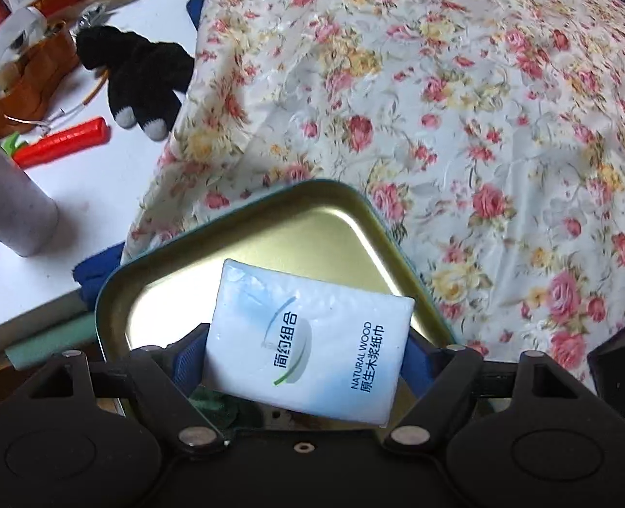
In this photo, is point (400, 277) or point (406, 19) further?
point (406, 19)

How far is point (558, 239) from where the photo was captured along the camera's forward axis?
0.600 feet

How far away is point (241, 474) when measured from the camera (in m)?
0.053

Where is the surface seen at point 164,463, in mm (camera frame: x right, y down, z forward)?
(-26, 38, 53)

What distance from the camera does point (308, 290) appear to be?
0.118 metres

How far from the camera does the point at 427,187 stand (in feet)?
0.705

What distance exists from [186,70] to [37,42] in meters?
0.204

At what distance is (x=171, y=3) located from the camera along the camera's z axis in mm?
394

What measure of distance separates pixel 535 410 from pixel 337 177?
226mm

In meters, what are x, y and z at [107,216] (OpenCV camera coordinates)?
(-0.170, -0.030, 0.266)

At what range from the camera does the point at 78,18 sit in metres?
0.353

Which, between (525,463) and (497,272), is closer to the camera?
(525,463)

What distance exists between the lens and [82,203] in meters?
0.270

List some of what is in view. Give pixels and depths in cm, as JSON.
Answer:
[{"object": "gold tin tray", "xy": [283, 225], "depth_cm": 25.5}, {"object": "white tissue pack", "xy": [310, 341], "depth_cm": 11.1}, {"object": "black glove", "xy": [143, 70], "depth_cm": 30.0}, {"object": "green soft toy", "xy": [215, 407], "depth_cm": 15.9}, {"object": "white desk", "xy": [118, 172], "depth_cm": 28.3}]

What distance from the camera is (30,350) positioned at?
0.263 m

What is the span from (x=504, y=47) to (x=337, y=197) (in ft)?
0.639

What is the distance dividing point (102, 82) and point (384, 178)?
0.330 meters

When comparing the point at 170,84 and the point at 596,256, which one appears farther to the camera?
the point at 170,84
